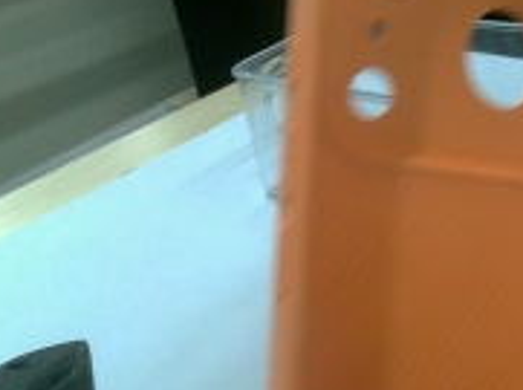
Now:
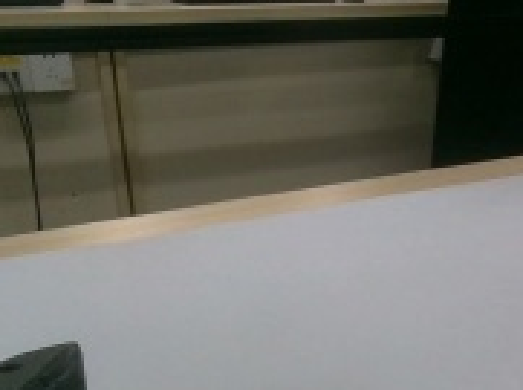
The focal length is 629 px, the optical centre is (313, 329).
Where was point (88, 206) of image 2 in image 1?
out of view
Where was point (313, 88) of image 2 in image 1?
[30, 17]
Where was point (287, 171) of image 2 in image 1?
[39, 125]
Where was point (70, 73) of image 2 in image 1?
out of view
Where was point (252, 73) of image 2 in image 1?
out of view
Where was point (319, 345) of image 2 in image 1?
out of view
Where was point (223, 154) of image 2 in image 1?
out of view
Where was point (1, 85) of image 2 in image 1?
out of view
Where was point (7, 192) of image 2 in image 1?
out of view
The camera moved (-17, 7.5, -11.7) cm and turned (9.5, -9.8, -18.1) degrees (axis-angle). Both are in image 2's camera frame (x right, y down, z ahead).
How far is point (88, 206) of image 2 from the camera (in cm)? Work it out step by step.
Same point in image 1: out of view, so can't triangulate
Depth ≈ 148.9 cm
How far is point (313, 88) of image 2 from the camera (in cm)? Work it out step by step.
Same point in image 1: (30, 17)
Lens distortion: small
With the camera's turn undone = (30, 17) rotated by (-9.5, 9.8, 18.1) degrees = (245, 101)
Parallax in x = 245 − 313 = -68 px
Pixels from centre = 245 − 313 = -68 px
Depth = (focal length × move right − pixels from centre × move ahead) / parallax = (629 × (-17) − (-68) × (-11.7)) / (-68) = (-10693 − 795.6) / (-68) = -11488.6 / (-68) = 169.0 cm
